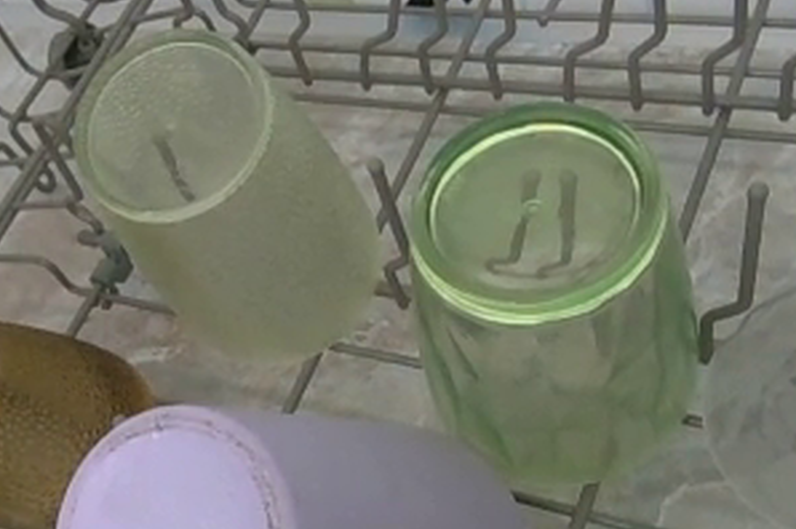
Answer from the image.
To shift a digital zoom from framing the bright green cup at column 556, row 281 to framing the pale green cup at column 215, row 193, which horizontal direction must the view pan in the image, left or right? left
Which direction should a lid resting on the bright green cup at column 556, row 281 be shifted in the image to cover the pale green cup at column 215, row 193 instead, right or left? left
